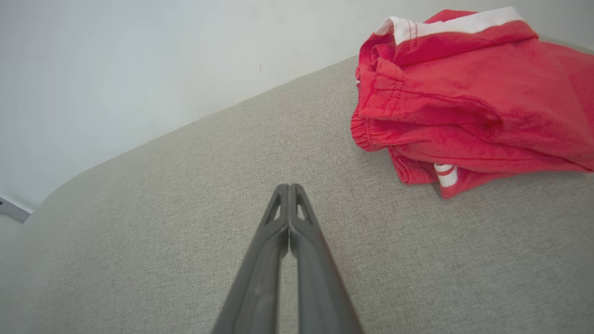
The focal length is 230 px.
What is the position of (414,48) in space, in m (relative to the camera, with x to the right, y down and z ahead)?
(0.089, -0.088, 0.168)

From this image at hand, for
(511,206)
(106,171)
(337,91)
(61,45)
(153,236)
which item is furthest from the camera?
(61,45)

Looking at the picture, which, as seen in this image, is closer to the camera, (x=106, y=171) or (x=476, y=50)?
(x=476, y=50)

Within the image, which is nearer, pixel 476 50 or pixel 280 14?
pixel 476 50

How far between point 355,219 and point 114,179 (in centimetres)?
40.3

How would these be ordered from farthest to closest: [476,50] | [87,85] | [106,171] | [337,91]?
[87,85], [106,171], [337,91], [476,50]

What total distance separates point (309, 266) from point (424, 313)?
12.2 cm

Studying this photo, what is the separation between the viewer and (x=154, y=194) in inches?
11.61

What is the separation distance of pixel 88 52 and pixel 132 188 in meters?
0.42

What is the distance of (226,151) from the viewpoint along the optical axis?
305 mm

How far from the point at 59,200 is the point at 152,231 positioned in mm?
347

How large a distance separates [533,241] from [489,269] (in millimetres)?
34

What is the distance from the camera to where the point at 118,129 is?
0.64 meters

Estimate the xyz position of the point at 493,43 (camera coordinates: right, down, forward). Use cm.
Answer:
(15.5, -9.7, 17.2)

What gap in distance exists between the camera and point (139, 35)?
0.49 metres

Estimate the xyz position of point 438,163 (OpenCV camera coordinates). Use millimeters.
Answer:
(98, -2, 156)

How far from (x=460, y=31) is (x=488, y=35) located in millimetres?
24

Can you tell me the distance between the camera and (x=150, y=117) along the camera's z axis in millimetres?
621

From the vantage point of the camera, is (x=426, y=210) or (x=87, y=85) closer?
(x=426, y=210)

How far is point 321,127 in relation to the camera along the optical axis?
269 mm

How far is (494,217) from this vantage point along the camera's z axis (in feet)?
0.50

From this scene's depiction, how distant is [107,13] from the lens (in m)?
0.46

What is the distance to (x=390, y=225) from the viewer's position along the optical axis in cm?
17.2
